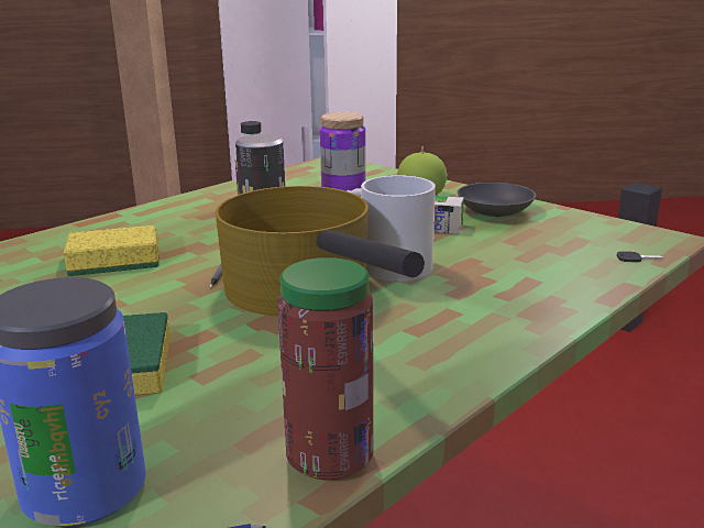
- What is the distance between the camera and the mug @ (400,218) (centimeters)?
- 83.9 cm
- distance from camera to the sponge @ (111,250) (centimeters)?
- 89.6 cm
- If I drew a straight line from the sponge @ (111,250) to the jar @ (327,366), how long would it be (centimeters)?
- 49.3 cm
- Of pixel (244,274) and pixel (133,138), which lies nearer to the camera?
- pixel (244,274)
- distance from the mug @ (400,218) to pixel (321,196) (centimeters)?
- 11.5 cm
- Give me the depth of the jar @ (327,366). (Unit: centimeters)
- 49.6 cm
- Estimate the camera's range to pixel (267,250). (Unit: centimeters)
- 75.8 cm
